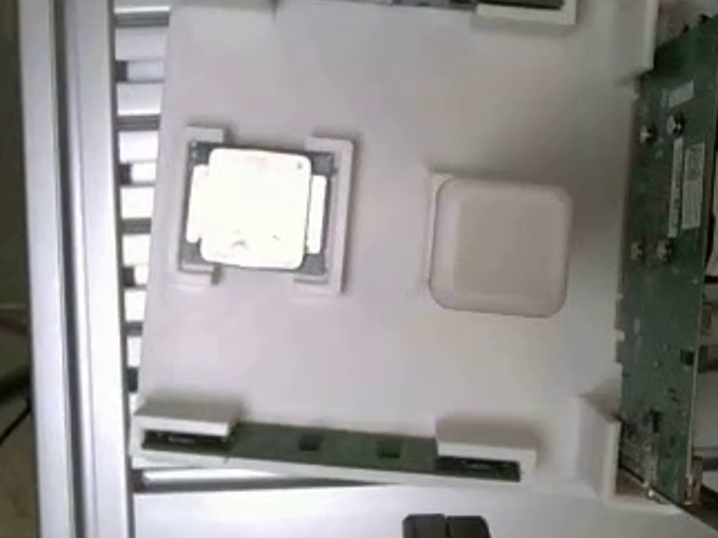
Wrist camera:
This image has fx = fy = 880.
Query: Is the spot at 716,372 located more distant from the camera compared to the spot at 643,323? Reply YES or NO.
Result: YES.
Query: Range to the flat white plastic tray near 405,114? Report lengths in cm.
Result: 32.8
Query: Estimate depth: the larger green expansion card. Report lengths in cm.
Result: 27.1
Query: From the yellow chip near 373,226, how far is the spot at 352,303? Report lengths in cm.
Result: No yellow chip in this image.
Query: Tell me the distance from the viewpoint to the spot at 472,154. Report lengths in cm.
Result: 32.8
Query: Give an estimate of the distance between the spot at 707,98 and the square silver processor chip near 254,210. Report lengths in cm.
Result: 15.9
